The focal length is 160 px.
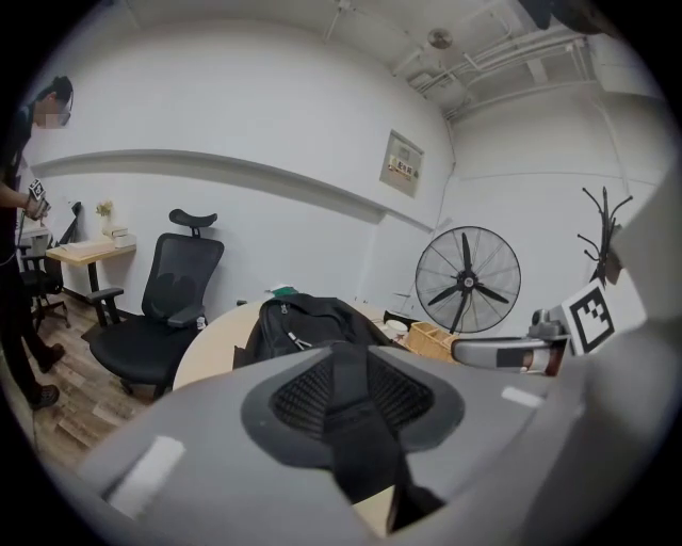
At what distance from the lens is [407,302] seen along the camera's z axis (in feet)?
5.703

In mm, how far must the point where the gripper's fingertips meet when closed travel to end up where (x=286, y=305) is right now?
343

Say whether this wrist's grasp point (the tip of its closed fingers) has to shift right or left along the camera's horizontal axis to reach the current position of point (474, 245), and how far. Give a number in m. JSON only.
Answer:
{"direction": "right", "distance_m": 0.913}

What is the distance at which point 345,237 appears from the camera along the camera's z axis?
141.9 centimetres

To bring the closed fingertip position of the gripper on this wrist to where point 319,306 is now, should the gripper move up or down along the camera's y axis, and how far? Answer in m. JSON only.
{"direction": "down", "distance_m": 0.058}

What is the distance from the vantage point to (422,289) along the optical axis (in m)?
1.159

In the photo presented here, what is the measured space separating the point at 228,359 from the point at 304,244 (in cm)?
108.5

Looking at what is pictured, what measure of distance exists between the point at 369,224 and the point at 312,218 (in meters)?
0.541

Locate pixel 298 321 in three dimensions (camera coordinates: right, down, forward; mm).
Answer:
(-118, 132, 407)

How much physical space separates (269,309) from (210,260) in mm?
832

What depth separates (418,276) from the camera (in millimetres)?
1166

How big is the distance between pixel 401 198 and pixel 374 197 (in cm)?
30.2

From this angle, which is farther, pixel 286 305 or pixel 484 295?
pixel 484 295

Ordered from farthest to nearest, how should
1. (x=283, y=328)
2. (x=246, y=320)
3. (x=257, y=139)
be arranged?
(x=257, y=139), (x=246, y=320), (x=283, y=328)

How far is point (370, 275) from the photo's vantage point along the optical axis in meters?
1.518

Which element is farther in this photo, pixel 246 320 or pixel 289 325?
pixel 246 320

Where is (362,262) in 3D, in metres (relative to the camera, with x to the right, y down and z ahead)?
(0.190, -0.089, 1.548)

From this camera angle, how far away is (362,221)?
144.7 centimetres

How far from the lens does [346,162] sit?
110.3cm

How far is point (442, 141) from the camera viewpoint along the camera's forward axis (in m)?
1.423

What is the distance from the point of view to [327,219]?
1318 millimetres

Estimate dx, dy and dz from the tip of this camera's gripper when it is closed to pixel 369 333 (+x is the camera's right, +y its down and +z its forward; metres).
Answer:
(0.063, 0.114, 0.308)

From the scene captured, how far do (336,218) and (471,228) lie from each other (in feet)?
3.468

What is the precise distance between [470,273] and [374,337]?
39.76 inches

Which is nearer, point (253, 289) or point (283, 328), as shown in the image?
point (283, 328)

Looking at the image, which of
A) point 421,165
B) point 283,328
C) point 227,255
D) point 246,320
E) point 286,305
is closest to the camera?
point 283,328

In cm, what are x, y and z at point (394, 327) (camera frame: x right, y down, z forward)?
(17.1, 18.6, 50.2)
